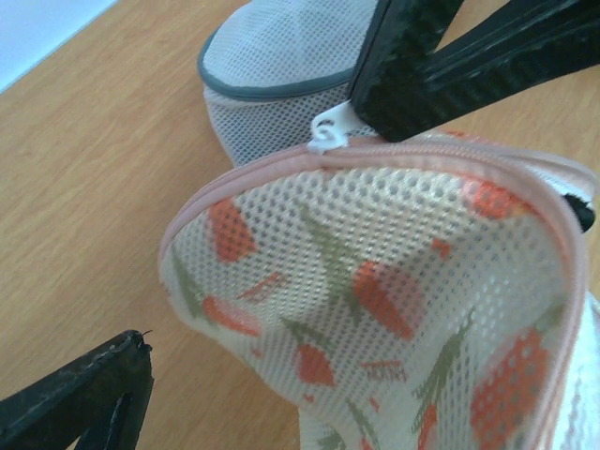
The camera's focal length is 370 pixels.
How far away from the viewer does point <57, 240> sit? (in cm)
It's 33.8 cm away.
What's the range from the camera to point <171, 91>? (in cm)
Close to 40.5 cm.
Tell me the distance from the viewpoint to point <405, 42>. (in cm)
It's roughly 7.6 cm from the lens.
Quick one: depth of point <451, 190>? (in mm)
Estimated at 87 mm.
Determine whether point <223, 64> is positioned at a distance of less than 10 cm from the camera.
no
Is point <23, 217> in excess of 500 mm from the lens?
no
